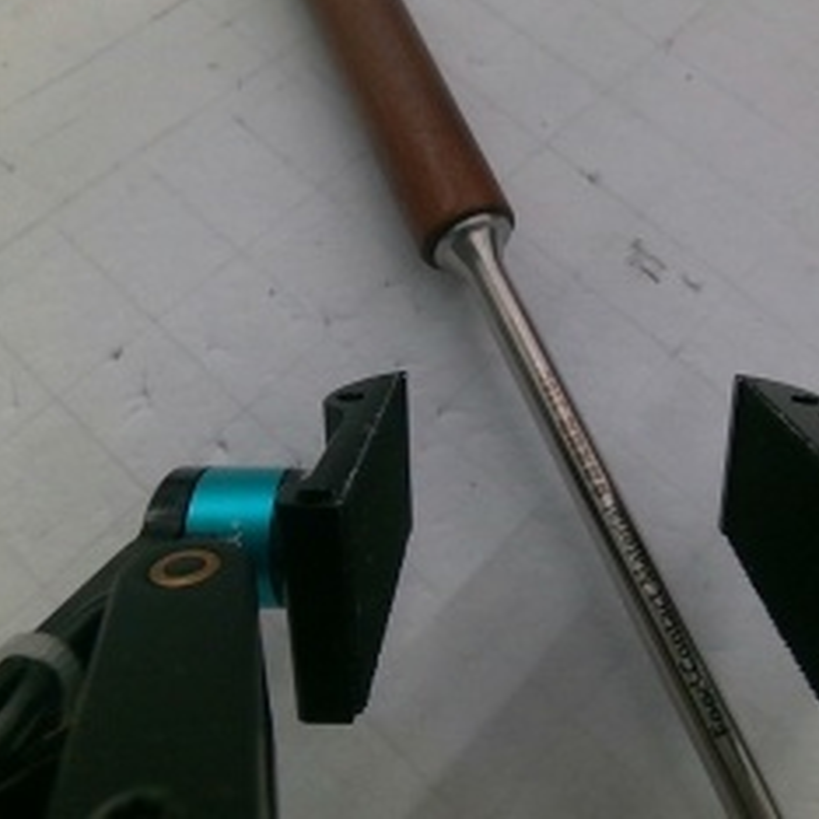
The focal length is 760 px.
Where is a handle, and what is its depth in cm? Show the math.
Position in the image: (411, 113)
Opposite edges: (365, 121), (443, 82)
Apparent size = √((443 - 365)² + (121 - 82)²) = 87 px
Actual size ≈ 1.5 cm
Distance = focal length · actual size / apparent size = 760 · 1.5 / 87 = 13.1 cm
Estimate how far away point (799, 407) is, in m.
0.087
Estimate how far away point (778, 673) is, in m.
0.116
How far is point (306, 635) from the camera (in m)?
0.072
